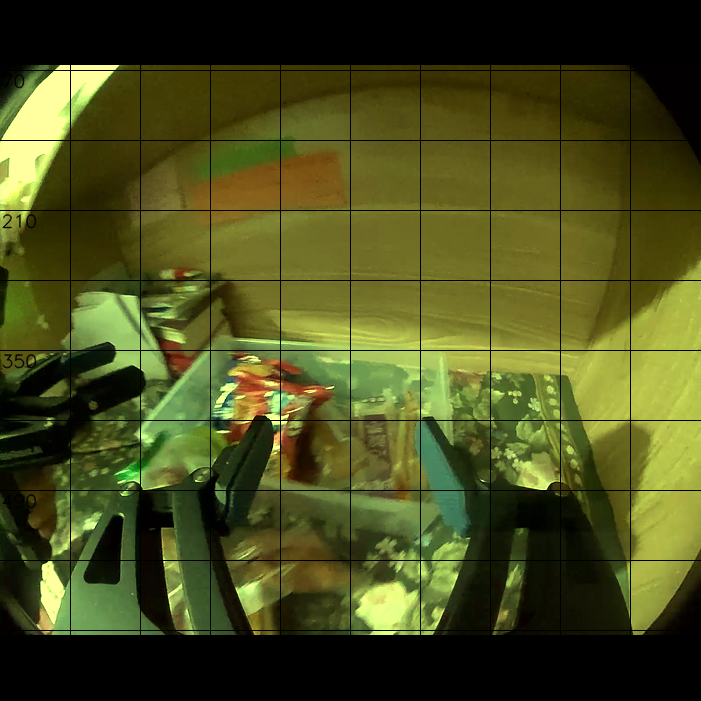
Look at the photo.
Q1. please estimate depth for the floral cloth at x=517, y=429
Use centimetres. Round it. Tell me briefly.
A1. 24 centimeters or so.

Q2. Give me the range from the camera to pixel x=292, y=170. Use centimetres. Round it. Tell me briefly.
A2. Its depth is about 24 centimeters.

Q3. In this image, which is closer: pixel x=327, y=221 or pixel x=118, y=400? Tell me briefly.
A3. I'd say pixel x=118, y=400.

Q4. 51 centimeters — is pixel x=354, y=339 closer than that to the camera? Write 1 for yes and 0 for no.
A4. 1

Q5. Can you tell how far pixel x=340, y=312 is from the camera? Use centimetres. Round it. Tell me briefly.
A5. That's 34 centimeters.

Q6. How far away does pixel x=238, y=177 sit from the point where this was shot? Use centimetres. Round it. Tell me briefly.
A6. About 25 centimeters.

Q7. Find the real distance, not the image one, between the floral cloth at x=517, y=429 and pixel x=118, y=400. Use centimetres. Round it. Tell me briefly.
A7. Close to 34 centimeters.

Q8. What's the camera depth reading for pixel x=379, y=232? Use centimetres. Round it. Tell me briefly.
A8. 26 centimeters from the camera.

